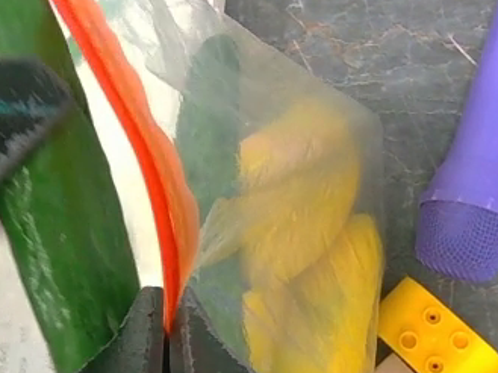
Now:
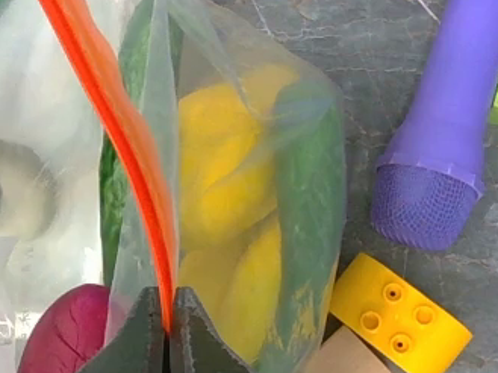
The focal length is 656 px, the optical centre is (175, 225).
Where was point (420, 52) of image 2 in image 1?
[459, 94]
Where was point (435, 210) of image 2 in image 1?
[477, 242]
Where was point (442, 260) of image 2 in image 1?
[487, 291]
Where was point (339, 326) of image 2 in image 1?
[389, 352]
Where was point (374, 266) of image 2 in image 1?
[416, 291]
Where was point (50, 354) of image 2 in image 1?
hidden
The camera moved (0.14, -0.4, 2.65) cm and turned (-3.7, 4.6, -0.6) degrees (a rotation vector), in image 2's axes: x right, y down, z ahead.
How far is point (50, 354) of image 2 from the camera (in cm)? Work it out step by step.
Same point in image 1: hidden, so can't triangulate
Depth by eye: about 18.8 cm
